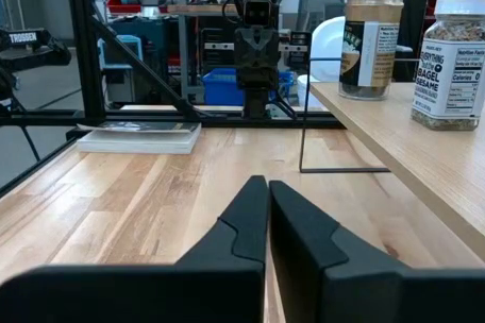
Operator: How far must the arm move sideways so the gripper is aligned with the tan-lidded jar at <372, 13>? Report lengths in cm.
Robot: Around 13.3 cm to the right.
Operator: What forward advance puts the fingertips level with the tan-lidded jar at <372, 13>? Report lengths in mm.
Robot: Something like 291 mm.
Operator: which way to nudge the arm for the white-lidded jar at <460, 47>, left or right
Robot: The answer is right.
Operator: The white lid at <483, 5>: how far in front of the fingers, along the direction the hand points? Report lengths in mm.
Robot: 180 mm in the pointing direction.
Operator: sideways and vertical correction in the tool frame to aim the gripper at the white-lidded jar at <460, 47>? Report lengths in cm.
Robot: It's 16.4 cm to the right and 2.6 cm up.
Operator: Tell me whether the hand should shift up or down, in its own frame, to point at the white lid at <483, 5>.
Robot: In the gripper's own frame, pointing straight at the white lid at <483, 5> requires the gripper to move up.
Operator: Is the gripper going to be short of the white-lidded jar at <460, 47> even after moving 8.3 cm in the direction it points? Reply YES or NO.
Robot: YES
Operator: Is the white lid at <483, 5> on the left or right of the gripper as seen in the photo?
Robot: Easy: right.
